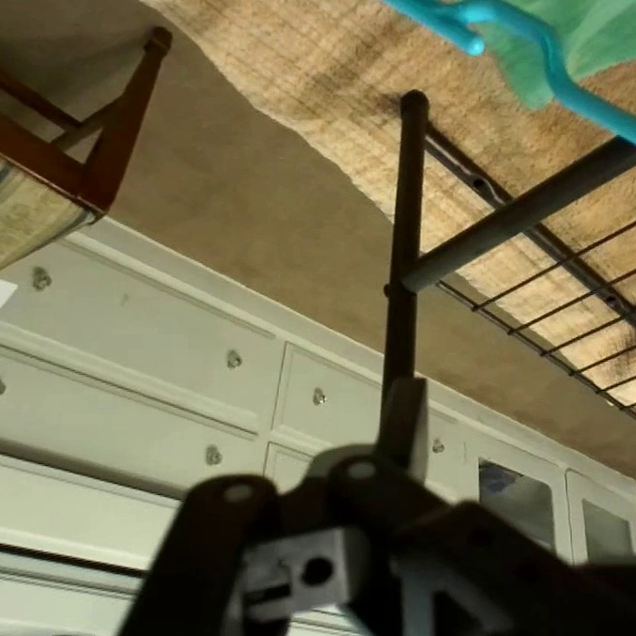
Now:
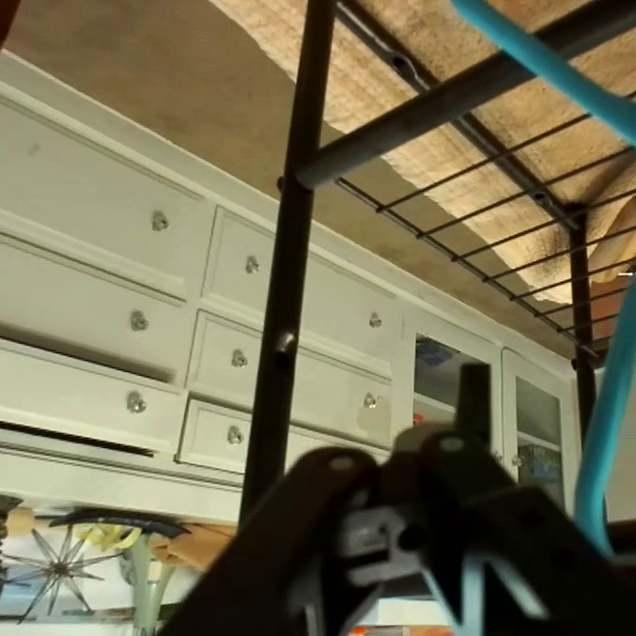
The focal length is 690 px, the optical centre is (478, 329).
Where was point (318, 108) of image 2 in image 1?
[417, 221]
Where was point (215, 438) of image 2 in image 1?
hidden
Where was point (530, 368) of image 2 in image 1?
[596, 490]
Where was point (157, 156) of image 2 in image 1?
[232, 299]
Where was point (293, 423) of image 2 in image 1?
hidden
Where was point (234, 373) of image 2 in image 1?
hidden
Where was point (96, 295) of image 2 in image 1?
[175, 432]
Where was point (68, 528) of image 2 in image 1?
out of view
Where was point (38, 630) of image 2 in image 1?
out of view
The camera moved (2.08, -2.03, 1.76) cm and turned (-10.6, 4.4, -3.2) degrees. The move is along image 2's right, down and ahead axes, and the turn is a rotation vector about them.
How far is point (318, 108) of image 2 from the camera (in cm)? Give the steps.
Same point in image 1: (417, 221)
Lens distortion: small
Without the rotation = (417, 221) rotated by (10.6, -4.4, 3.2) degrees = (369, 78)
Parallax in x = 369 − 318 = 51 px
Pixels from centre = 369 − 478 = -109 px
Depth = (focal length × move right − pixels from centre × move ahead) ÷ parallax = (690 × 2.08 − (-109) × 1.76) ÷ 51 = (1435.2 − (-191.84)) ÷ 51 = 1627.04 ÷ 51 = 31.9 cm
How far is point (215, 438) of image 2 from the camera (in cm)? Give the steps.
Same point in image 1: hidden, so can't triangulate
Estimated depth ≈ 156.3 cm
